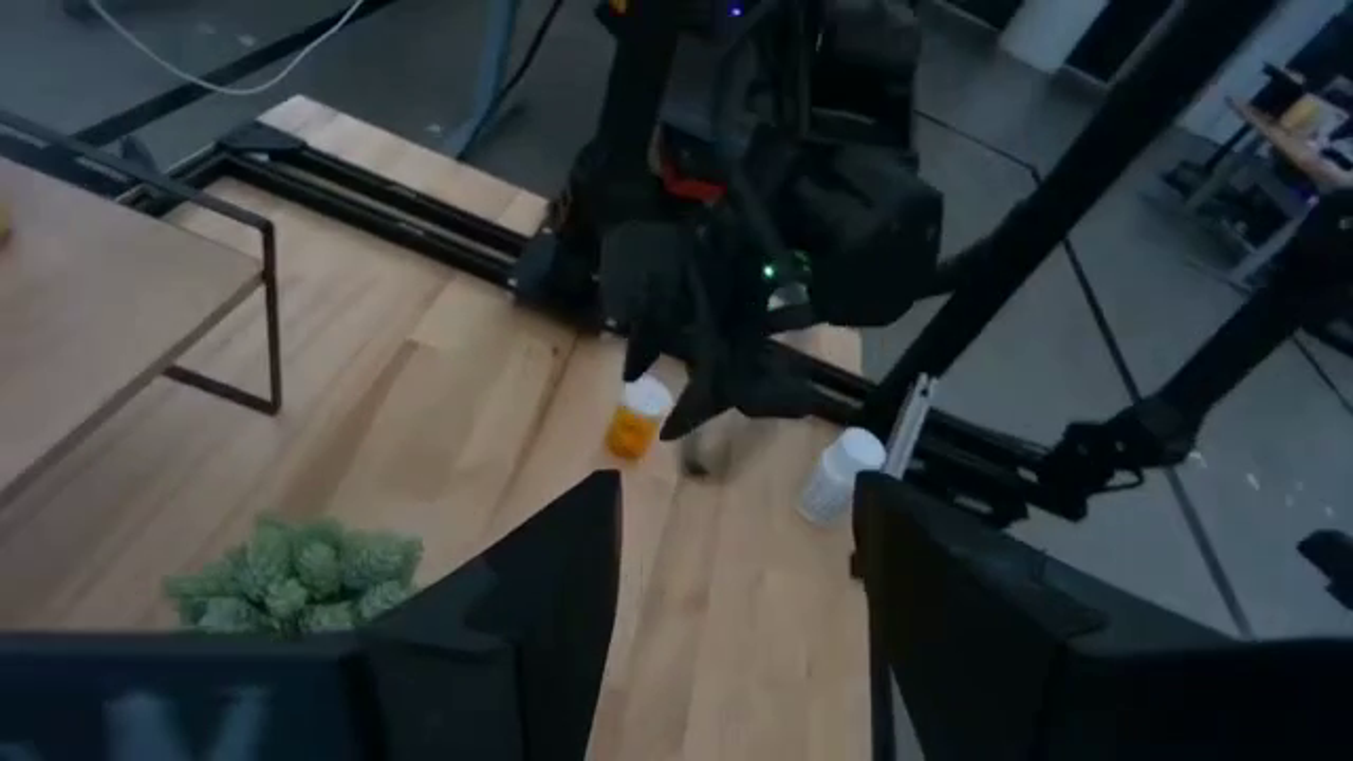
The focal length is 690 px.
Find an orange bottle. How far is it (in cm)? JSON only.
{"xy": [633, 423], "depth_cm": 59.8}
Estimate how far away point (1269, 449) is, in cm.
322.3
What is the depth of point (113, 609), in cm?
40.7
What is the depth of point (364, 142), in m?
0.795
